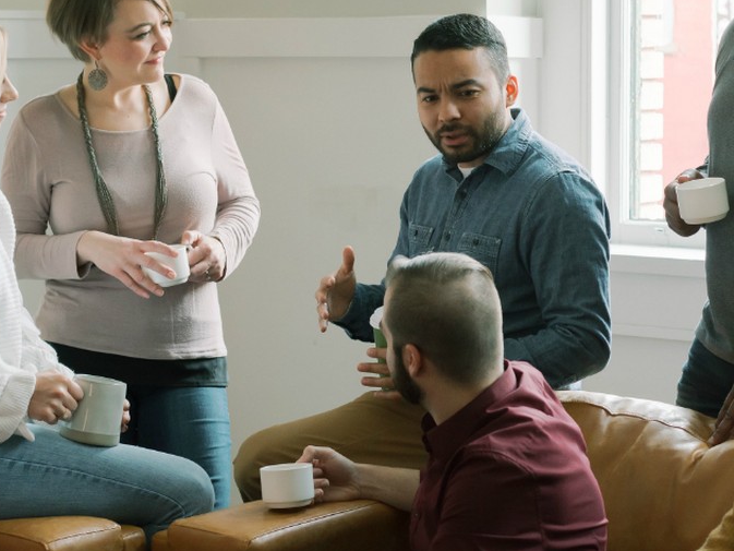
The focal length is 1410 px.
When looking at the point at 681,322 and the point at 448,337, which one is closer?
the point at 448,337

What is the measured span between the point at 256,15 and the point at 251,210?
39.9 inches

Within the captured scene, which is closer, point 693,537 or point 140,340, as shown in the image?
point 693,537

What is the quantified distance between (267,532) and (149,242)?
672 mm

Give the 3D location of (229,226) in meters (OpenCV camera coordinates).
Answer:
(-0.28, -0.10, 2.91)

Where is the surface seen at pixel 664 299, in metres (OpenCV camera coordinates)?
(0.76, 0.06, 3.55)

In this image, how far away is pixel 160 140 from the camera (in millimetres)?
2828

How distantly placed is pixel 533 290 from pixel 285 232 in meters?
1.43

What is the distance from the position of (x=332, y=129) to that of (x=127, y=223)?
1.06m

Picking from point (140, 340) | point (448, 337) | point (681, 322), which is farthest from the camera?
point (681, 322)

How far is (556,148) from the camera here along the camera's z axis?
2.62 m

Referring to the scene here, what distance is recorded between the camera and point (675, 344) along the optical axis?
354 centimetres

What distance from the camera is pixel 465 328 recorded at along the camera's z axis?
1993mm

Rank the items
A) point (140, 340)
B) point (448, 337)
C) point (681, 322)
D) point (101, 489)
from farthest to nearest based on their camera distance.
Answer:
1. point (681, 322)
2. point (140, 340)
3. point (101, 489)
4. point (448, 337)

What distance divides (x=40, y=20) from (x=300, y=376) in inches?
46.0

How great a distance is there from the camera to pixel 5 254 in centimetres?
248

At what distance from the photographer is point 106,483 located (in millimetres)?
2363

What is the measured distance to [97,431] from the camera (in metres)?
2.39

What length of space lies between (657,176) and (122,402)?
189 cm

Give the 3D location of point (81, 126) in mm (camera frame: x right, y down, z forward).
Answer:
(-561, -294, 2796)

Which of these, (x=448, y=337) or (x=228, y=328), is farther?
(x=228, y=328)

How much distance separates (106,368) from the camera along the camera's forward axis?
2.82 m

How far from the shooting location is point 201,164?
9.49 ft
